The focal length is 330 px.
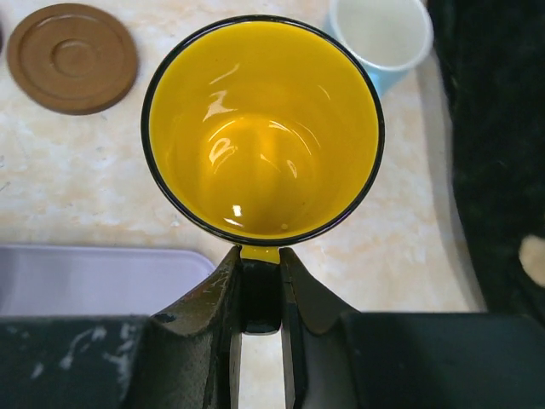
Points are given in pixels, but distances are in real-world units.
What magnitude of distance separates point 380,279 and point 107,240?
253mm

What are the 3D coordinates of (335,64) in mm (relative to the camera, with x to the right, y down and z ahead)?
(27, -61, 142)

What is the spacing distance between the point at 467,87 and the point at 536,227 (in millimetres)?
149

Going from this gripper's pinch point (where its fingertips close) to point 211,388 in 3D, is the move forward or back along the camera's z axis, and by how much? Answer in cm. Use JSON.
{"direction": "back", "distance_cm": 8.7}

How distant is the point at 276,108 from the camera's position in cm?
17.1

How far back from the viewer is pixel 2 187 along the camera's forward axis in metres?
0.278

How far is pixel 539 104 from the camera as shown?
260 millimetres

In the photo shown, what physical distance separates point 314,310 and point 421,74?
39.2 cm

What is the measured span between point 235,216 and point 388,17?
0.766 ft

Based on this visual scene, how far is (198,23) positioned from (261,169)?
0.249 meters

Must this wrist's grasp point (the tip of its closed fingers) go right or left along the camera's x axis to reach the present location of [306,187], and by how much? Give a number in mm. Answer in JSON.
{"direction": "right", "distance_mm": 22}

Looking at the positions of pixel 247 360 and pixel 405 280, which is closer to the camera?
pixel 247 360

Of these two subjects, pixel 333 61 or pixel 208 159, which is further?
pixel 208 159

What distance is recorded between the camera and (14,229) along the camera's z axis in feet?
0.896

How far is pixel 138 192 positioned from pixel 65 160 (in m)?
0.068

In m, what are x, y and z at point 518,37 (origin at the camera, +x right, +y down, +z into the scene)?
(0.206, -0.143, 0.277)

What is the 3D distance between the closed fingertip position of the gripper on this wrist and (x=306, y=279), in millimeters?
48

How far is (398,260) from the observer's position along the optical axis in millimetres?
332

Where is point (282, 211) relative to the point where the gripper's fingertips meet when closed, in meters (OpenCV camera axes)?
(0.009, -0.018, 0.023)

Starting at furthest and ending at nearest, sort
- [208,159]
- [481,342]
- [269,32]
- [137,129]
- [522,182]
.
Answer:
1. [137,129]
2. [522,182]
3. [208,159]
4. [269,32]
5. [481,342]

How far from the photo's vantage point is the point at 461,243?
0.350 metres

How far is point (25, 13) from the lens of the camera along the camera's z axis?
0.312 metres

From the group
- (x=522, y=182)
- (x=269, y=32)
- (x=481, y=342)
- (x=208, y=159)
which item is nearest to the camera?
(x=481, y=342)

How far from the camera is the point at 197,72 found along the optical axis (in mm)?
142

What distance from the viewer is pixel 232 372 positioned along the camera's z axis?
0.291 ft

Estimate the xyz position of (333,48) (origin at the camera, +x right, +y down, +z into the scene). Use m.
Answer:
(0.025, -0.066, 0.138)
